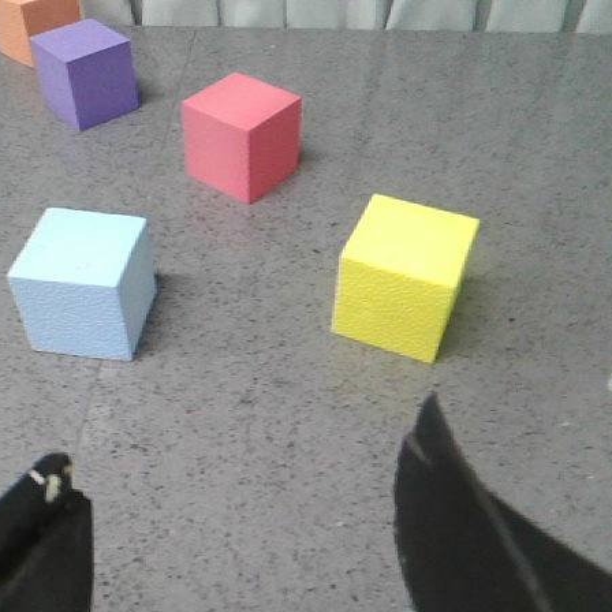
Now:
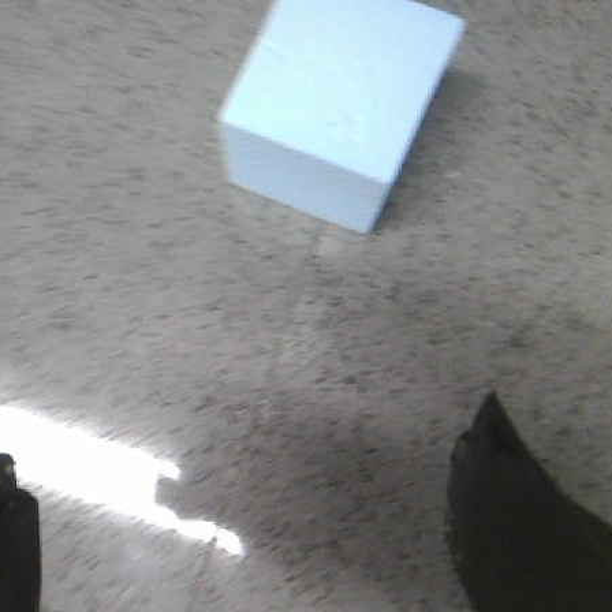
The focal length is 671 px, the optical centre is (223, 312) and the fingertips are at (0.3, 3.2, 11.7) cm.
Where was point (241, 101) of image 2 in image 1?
[20, 266]
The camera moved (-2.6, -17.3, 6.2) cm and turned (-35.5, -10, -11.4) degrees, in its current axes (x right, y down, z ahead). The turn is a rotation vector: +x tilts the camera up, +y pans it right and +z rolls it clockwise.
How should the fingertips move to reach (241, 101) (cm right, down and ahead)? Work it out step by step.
Same point in image 1: (20, 266)
Lens distortion: small
Corrected for the turn = (20, 266) rotated by (35.5, 10, 11.4) degrees = (170, -267)
Parallax in y = -267 − 101 = -368 px
Pixels from centre = -267 − 312 = -579 px
Depth = (focal length × move down − pixels from centre × move ahead) ÷ parallax = (671 × (-17.3) − (-579) × 6.2) ÷ (-368) = (-11608.3 − (-3589.8)) ÷ (-368) = -8018.5 ÷ (-368) = 21.8 cm
Right of the camera = (x − centre x) × depth ÷ focal length = (241 − 223) × 21.8 ÷ 671 = 0.6 cm
Down from the camera = (y − centre y) × depth ÷ focal length = (101 − 312) × 21.8 ÷ 671 = -6.9 cm
Offset = (right, down, depth) − fingertips = (0.6, -6.9, 21.8) − (0.3, 3.2, 11.7) = (0.3, -10.1, 10.1) cm
Is that point where the fingertips would close? no
